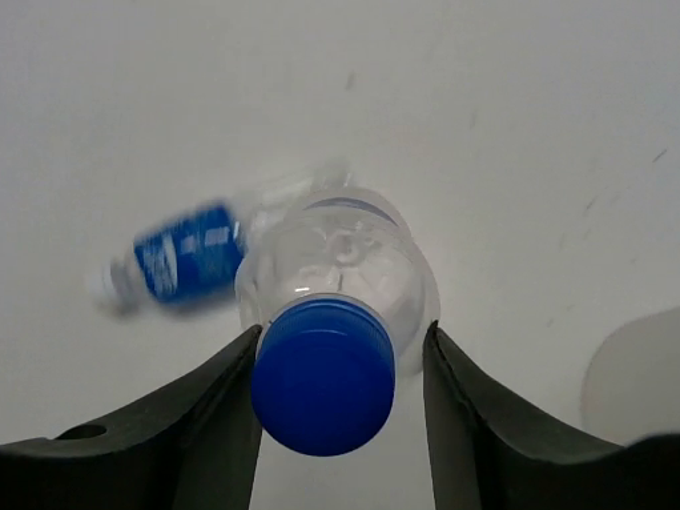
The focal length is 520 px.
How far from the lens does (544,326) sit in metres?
0.422

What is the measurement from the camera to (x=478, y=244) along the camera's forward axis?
43.6cm

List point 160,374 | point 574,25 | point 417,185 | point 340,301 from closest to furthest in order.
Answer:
point 340,301, point 160,374, point 417,185, point 574,25

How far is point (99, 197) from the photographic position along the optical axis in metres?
0.441

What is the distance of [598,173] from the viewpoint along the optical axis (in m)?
0.451

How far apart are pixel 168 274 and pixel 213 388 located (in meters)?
0.291

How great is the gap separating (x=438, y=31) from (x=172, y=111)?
24.6 centimetres

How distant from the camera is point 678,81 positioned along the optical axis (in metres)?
0.471

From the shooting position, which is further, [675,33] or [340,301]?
[675,33]

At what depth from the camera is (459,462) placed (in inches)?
3.26

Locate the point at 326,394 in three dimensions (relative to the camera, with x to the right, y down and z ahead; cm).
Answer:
(-0.3, 2.9, 10.6)

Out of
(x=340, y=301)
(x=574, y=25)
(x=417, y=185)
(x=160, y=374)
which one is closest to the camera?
(x=340, y=301)

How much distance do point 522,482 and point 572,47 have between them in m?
0.517

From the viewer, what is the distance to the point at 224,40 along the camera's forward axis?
18.60 inches

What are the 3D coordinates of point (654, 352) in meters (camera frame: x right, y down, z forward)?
(0.205, 0.063, 0.324)

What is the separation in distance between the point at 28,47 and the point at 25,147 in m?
0.091

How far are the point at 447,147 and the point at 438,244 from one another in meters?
0.087

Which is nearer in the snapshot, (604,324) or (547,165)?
(604,324)

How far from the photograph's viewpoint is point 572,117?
462 mm

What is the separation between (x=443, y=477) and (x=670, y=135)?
0.479m

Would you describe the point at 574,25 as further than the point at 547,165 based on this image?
Yes

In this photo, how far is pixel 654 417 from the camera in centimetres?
30.4

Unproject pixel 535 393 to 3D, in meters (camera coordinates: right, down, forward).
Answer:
(0.159, 0.113, 0.410)
